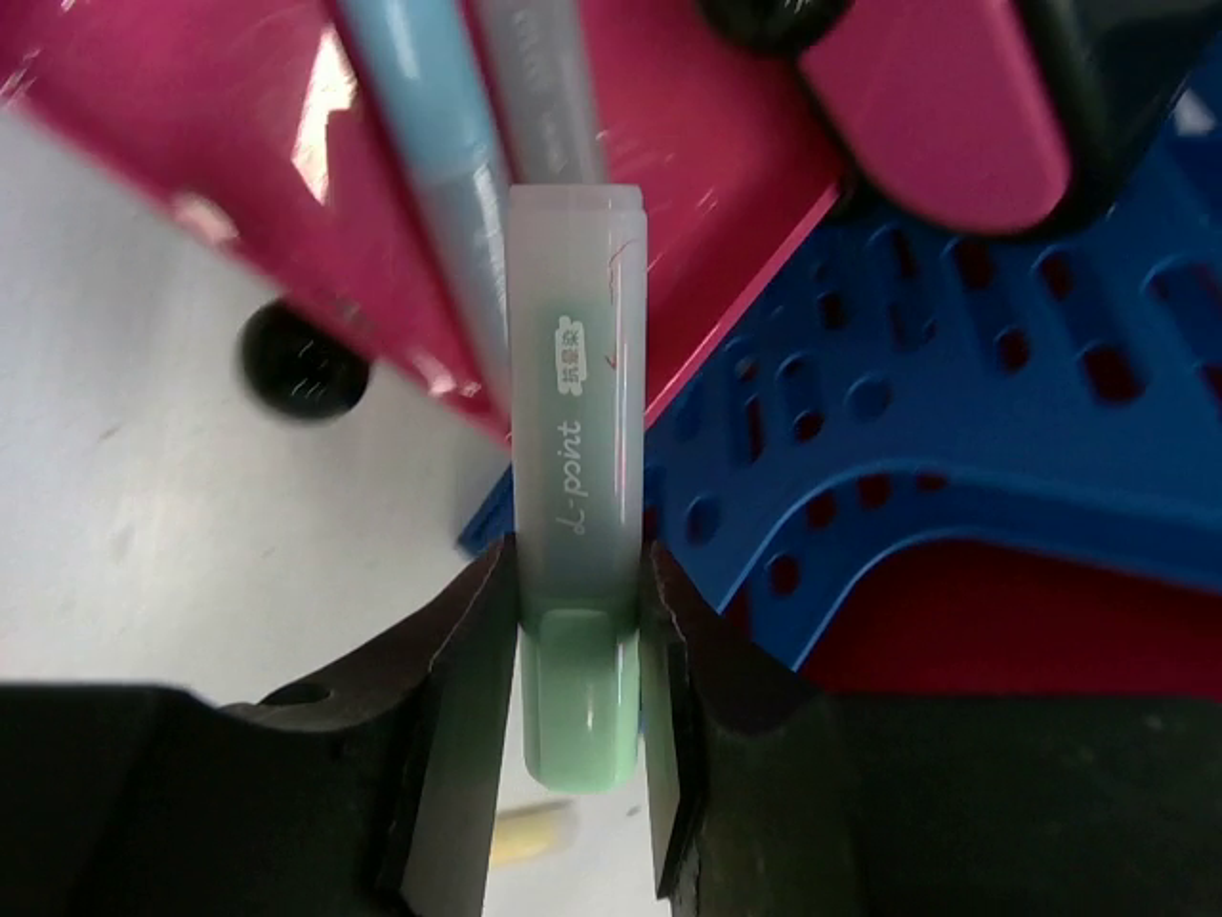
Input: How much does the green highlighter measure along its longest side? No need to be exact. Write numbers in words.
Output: one hundred ten millimetres
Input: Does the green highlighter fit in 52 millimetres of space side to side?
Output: yes
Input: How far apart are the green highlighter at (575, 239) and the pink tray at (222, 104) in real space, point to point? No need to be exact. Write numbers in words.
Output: one hundred two millimetres
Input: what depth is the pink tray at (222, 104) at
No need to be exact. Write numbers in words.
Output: one hundred sixty-one millimetres
